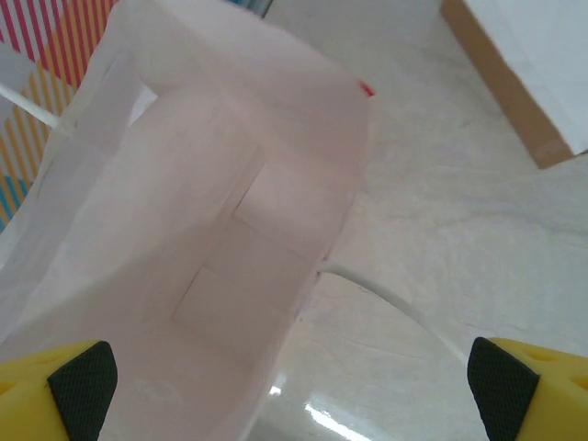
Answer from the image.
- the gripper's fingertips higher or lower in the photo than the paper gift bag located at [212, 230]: lower
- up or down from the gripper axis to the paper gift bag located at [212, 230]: down
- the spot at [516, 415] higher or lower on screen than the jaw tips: lower
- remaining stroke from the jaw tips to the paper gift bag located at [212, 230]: 27.1 cm
